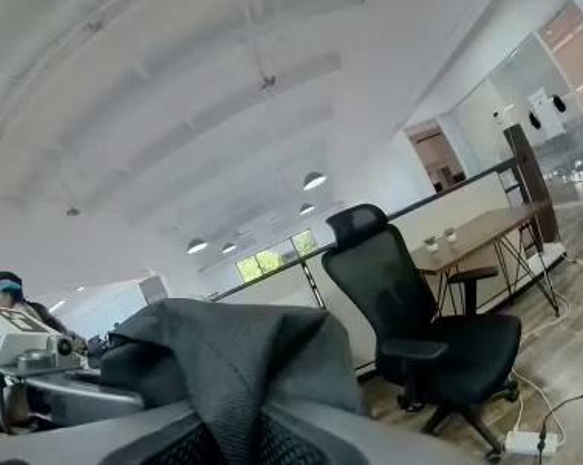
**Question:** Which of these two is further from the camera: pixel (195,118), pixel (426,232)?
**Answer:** pixel (195,118)

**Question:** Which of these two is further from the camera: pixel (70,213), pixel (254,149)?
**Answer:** pixel (254,149)

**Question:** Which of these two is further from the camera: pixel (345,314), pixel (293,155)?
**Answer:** pixel (293,155)

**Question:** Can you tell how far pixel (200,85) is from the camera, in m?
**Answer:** 2.65

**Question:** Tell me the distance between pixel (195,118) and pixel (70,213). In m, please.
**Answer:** 2.38

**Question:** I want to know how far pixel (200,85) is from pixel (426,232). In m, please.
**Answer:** 2.96

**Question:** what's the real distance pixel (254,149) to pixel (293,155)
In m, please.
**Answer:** 1.11

